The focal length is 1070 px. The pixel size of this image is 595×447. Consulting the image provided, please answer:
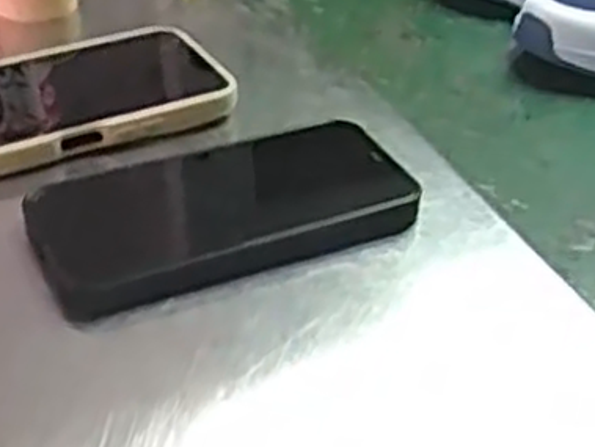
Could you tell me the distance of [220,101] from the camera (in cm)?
50.5

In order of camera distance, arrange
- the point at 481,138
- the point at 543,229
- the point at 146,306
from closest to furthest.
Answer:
1. the point at 146,306
2. the point at 543,229
3. the point at 481,138

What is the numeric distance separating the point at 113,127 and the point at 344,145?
0.101 meters

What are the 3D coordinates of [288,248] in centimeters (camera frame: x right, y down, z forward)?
(-0.3, 1.0, 41.9)

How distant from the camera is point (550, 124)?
0.573 metres

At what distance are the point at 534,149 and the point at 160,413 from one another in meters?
0.277

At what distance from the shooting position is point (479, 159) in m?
0.544

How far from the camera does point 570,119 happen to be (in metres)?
0.582

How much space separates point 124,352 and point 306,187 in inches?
4.13

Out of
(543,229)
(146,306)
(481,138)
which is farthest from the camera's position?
(481,138)

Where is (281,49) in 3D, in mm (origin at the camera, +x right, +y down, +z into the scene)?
(-8, -91, 567)

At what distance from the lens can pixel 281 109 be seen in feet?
1.718

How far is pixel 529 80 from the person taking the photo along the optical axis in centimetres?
61.2

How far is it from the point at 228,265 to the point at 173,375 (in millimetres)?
55

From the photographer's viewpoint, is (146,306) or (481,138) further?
(481,138)

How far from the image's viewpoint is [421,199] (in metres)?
0.460

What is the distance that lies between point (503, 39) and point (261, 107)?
207mm

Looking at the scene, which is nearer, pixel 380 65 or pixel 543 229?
pixel 543 229

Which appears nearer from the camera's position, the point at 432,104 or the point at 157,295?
the point at 157,295

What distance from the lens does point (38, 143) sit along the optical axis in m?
0.469

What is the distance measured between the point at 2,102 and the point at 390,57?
23.1 centimetres

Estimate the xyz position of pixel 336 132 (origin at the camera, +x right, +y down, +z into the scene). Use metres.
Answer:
(0.018, -0.041, 0.485)

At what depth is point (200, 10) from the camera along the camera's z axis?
0.619 meters
